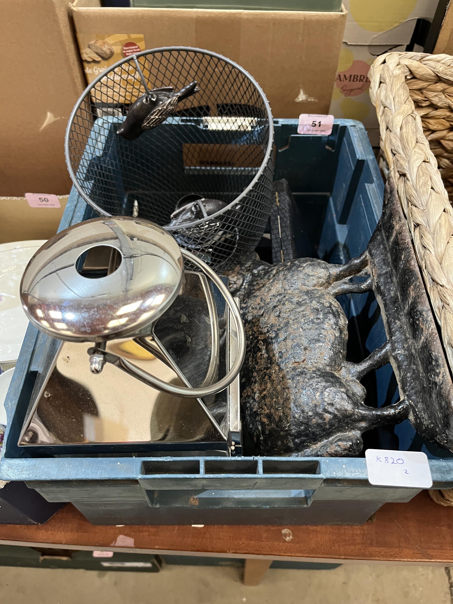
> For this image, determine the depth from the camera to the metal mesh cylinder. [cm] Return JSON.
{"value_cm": 60.1}
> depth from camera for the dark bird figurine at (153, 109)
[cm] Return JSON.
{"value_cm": 45.6}
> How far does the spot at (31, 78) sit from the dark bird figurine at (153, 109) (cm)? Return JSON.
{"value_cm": 22.5}
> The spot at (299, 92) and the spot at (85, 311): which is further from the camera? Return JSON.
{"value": "spot at (299, 92)"}
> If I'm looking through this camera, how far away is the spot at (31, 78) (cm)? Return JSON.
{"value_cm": 60.6}
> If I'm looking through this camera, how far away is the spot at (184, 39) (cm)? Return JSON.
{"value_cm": 58.8}
